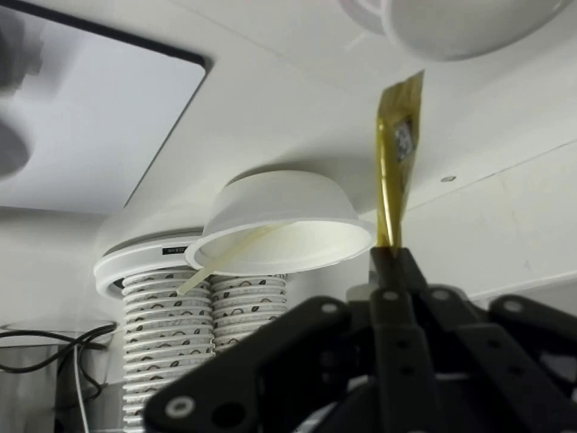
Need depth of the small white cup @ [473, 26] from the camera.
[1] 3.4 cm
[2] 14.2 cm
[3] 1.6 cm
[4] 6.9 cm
2
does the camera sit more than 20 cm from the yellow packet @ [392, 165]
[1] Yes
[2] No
2
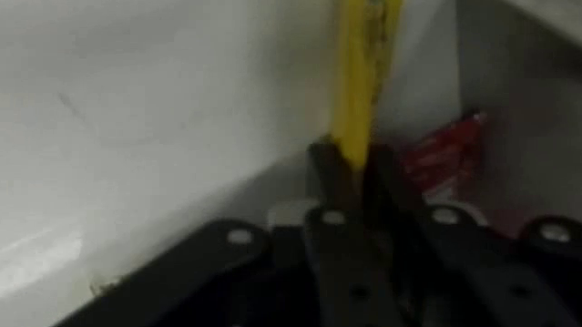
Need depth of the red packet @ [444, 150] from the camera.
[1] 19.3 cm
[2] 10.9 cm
1
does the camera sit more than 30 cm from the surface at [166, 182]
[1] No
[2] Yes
1
